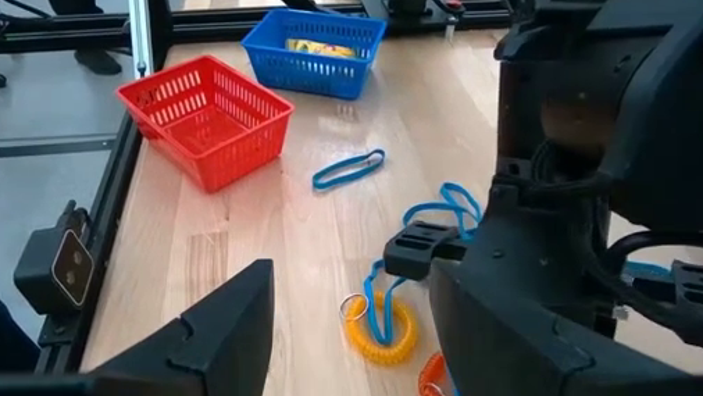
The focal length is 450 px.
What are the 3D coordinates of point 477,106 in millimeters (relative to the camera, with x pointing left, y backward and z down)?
(-147, -548, -108)

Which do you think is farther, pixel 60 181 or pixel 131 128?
pixel 60 181

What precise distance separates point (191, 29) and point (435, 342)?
1.785 feet

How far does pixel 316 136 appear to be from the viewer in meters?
0.49

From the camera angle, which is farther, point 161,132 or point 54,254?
point 161,132

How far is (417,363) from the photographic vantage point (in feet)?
1.02

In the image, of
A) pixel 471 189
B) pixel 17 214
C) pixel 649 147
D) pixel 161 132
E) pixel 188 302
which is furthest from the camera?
pixel 17 214

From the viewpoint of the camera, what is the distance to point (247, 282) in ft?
0.29

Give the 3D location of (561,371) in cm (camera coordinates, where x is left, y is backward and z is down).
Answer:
(-2.8, -6.1, 2.3)

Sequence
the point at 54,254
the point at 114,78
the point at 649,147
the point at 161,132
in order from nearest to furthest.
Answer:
the point at 649,147
the point at 54,254
the point at 161,132
the point at 114,78

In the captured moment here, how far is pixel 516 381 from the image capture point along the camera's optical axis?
7.2 cm

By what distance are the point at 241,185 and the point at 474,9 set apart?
0.50 m

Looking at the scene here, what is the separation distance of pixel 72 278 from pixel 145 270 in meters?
0.06

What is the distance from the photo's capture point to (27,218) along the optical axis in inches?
58.93

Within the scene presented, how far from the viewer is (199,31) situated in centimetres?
63.2

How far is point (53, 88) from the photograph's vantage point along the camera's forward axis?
2106 millimetres

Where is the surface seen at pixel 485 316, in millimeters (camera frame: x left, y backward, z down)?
(-23, -81, 21)

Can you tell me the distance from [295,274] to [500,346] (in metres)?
0.29

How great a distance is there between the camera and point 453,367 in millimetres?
95

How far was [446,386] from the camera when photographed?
0.979 feet

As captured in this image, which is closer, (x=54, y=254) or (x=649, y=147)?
(x=649, y=147)

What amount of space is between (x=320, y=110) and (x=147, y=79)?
19.0 centimetres

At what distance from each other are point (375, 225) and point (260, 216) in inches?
4.07
